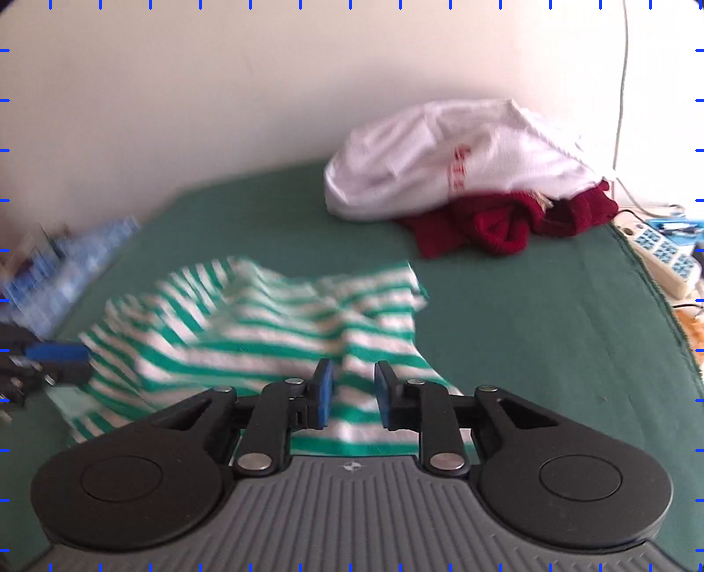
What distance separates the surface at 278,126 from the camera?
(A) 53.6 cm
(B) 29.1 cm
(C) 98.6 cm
(A) 53.6 cm
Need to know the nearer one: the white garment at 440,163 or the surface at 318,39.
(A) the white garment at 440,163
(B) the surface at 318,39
(A) the white garment at 440,163
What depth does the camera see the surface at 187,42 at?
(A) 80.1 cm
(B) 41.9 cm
(B) 41.9 cm
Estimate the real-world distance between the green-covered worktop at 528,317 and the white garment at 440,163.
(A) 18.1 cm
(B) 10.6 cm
(A) 18.1 cm
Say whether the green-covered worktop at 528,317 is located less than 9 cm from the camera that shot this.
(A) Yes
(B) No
(B) No
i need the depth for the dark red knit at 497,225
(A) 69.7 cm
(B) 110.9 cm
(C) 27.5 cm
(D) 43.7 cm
(C) 27.5 cm
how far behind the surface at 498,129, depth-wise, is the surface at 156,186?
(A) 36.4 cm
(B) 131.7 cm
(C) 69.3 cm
(A) 36.4 cm
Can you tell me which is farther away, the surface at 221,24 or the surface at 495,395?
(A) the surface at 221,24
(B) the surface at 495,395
(A) the surface at 221,24
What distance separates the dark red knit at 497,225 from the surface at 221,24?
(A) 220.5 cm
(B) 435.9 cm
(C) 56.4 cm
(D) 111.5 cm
(C) 56.4 cm
